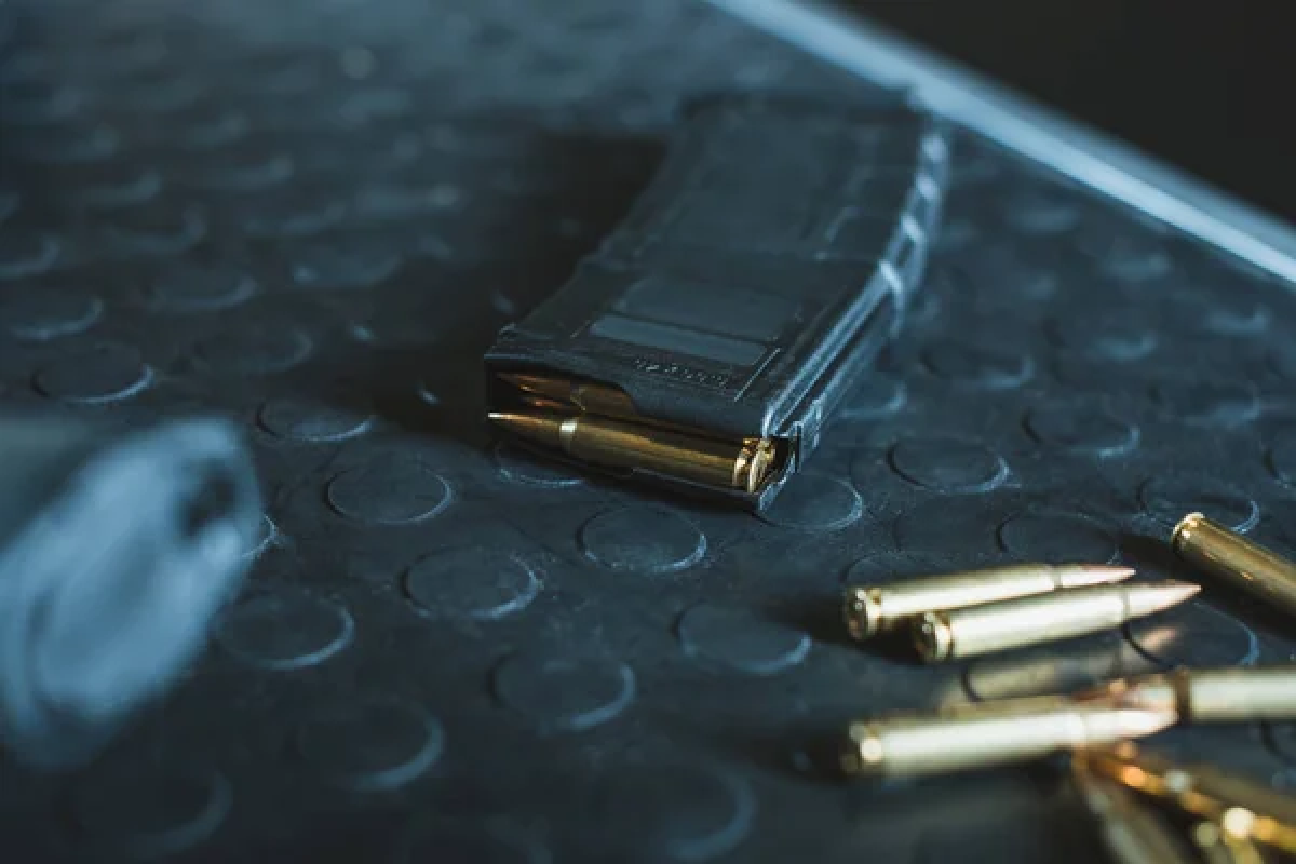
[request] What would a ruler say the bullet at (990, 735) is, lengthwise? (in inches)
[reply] Around 2.2 inches
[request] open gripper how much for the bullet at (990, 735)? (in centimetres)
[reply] Around 1.0 centimetres
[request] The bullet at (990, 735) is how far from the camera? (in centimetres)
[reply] Around 37.3 centimetres
